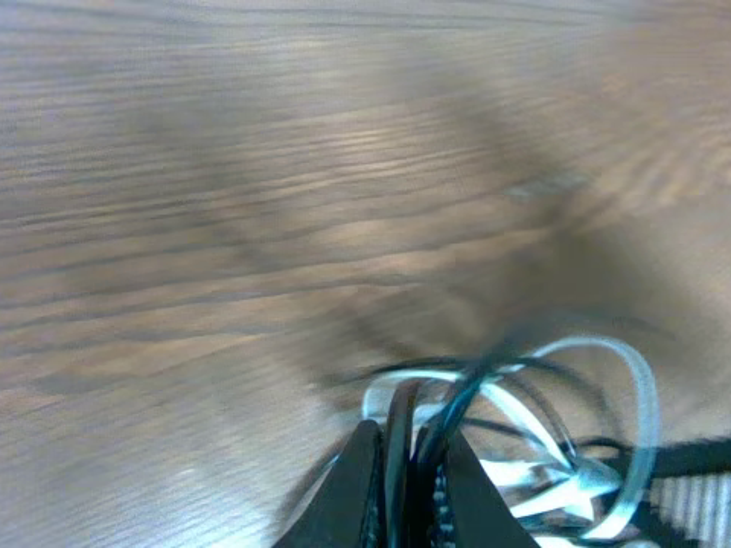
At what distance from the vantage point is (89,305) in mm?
261

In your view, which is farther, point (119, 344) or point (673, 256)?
point (673, 256)

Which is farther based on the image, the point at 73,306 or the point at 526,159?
the point at 526,159

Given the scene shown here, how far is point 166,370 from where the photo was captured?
264mm

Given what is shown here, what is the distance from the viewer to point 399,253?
32.6 centimetres

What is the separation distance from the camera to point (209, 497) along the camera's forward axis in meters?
0.254

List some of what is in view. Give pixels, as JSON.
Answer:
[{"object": "white cable", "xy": [644, 410]}]

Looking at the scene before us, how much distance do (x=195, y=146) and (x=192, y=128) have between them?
0.040ft

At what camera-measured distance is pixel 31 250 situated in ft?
0.854

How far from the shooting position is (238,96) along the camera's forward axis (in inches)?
12.61

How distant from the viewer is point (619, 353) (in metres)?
0.362

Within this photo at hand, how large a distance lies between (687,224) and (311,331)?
364mm

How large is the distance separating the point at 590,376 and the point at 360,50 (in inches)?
11.47

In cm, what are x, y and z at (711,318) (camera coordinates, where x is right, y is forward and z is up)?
(30.5, 40.7, -4.0)

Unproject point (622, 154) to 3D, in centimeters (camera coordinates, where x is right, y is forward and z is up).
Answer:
(23.2, 42.6, 10.8)

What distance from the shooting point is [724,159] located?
478 millimetres

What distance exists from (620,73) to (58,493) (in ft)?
1.752

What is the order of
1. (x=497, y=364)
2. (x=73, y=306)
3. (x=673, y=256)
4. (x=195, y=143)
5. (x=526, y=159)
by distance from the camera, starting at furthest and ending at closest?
(x=673, y=256) > (x=526, y=159) > (x=497, y=364) > (x=195, y=143) > (x=73, y=306)
